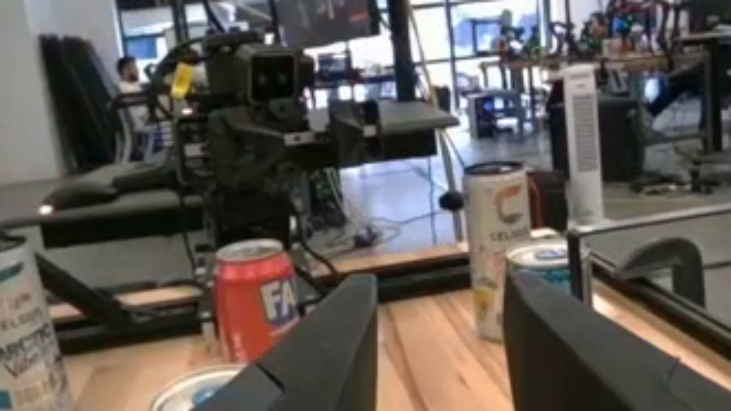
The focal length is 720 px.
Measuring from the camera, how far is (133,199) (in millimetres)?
1216

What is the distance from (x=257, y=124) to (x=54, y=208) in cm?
73.5

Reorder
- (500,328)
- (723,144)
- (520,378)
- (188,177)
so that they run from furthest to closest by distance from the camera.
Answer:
(723,144)
(500,328)
(188,177)
(520,378)

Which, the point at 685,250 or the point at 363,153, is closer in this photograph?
the point at 363,153

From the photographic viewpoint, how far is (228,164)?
575mm

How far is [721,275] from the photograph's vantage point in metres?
3.066

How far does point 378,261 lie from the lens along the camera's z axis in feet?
2.896

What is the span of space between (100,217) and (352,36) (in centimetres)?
50.4

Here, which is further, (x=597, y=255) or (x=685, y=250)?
(x=597, y=255)

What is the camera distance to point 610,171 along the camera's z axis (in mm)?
4736

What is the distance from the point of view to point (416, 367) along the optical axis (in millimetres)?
623

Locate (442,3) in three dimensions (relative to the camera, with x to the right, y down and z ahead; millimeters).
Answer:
(585, -1526, 5349)

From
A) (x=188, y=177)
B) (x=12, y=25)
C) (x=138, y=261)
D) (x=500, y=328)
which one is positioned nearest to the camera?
(x=188, y=177)

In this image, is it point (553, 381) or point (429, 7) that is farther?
point (429, 7)

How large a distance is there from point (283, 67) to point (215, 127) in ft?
0.305

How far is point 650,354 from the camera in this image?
0.077 metres

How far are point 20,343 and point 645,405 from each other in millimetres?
569

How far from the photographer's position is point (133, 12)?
5301mm

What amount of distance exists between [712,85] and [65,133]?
4.524 m

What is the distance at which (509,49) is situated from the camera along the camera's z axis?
206.53 inches

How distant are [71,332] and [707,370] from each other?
1.959ft

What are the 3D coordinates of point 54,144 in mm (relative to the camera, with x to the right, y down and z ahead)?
(-2363, -465, 5481)

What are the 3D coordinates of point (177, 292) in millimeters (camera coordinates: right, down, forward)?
(-223, 103, 864)
